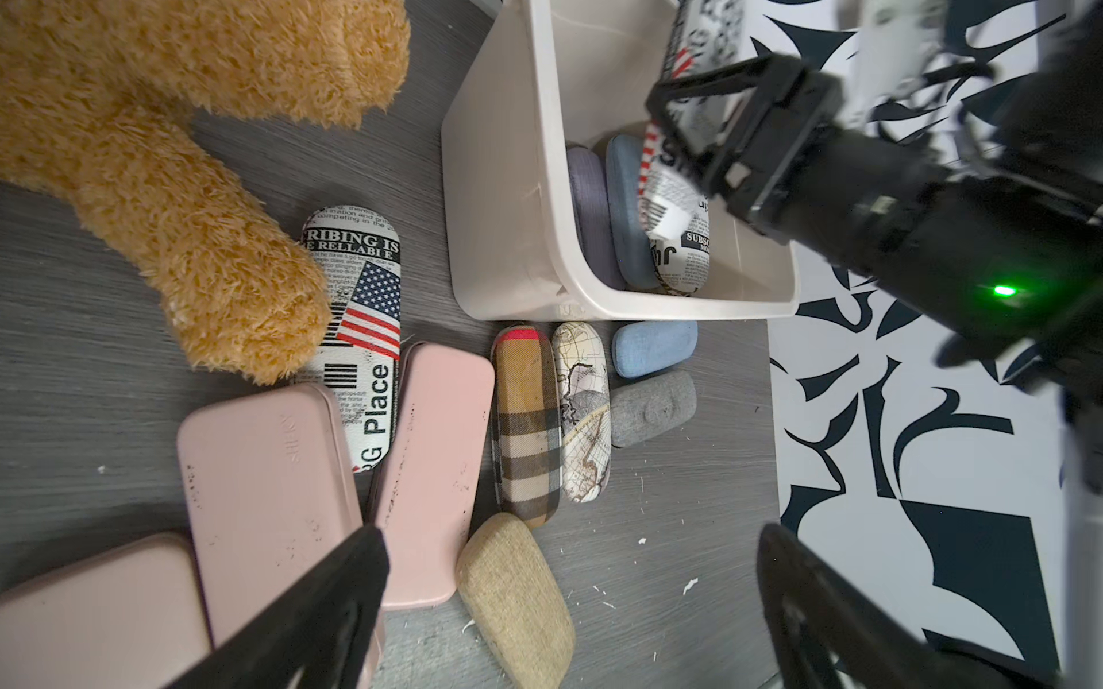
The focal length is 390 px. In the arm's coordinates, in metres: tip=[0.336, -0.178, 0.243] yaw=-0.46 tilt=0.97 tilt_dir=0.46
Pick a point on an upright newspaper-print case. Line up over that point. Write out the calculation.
Upright newspaper-print case: pixel (705, 37)
Where the gripper would land: (357, 482)
Offset right in the picture ≈ 0.126 m
Offset up in the picture ≈ 0.253 m
Picture right, in the arm's axes = (cos(yaw), sin(yaw)) = (cos(-0.46), sin(-0.46)) = (0.896, -0.444)
Picture up, in the arm's axes = (-sin(yaw), cos(yaw)) = (0.444, 0.896)
Move = offset right · picture right + offset up · picture up = 0.126 · (0.896, -0.444) + 0.253 · (0.444, 0.896) = (0.225, 0.171) m
Target = tip + move = (0.336, -0.178) + (0.225, 0.171) = (0.561, -0.007) m
Length of the move = √(0.225² + 0.171²) = 0.283 m
Lined up before the move (within 0.02 m)? 0.283 ≥ 0.02, so no
